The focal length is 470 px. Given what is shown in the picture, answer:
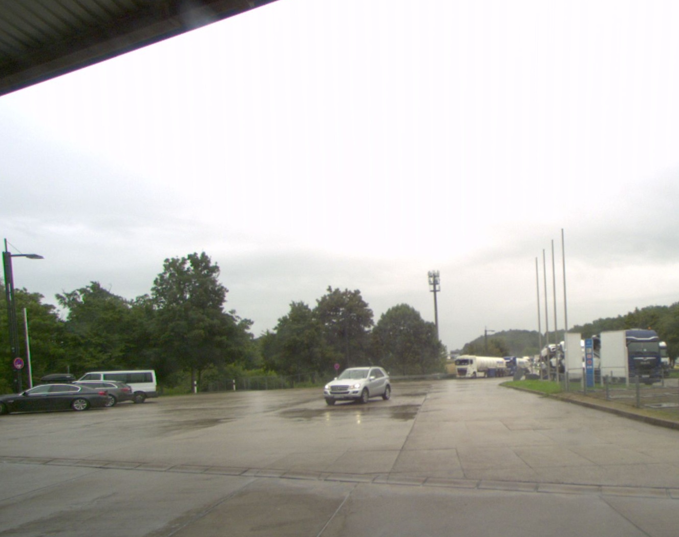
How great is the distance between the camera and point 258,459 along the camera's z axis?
894 centimetres

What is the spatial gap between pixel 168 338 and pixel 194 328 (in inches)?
88.1

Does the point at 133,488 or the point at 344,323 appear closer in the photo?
the point at 133,488

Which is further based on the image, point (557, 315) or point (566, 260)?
point (557, 315)

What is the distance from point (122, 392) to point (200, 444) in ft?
61.7

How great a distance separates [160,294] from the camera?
158ft

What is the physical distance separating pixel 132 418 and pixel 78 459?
33.6ft

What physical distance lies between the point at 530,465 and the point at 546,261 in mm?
28517

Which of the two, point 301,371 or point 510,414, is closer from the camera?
point 510,414

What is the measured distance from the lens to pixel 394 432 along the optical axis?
38.1ft

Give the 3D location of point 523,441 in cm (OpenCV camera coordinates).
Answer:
(381, 354, 882)

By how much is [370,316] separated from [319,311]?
267 inches

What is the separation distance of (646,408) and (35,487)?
1372 centimetres

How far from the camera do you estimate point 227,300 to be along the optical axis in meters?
50.4

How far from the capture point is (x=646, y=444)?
25.1 feet

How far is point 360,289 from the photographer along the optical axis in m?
64.9

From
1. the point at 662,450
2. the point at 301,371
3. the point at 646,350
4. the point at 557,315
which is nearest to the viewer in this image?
the point at 662,450

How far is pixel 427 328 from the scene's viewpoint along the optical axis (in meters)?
64.4

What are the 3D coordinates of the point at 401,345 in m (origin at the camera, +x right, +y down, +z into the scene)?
(8.35, 10.06, 62.30)

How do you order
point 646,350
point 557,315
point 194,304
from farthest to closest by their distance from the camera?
point 194,304
point 557,315
point 646,350

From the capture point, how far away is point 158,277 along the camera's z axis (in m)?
48.3

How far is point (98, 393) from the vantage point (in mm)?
25441

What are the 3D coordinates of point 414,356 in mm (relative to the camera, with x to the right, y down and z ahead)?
(11864, 13587, 73315)
